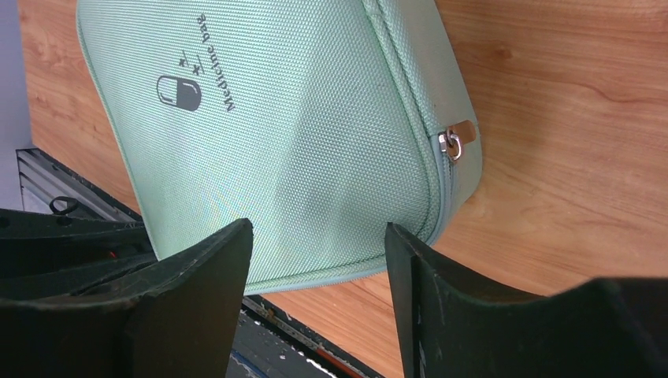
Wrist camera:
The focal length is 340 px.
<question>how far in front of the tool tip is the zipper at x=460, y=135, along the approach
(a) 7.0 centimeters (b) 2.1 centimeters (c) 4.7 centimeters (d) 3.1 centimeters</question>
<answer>(d)</answer>
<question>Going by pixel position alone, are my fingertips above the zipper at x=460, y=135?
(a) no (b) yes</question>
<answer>(a)</answer>
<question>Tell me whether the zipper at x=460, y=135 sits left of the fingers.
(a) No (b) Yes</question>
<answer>(a)</answer>
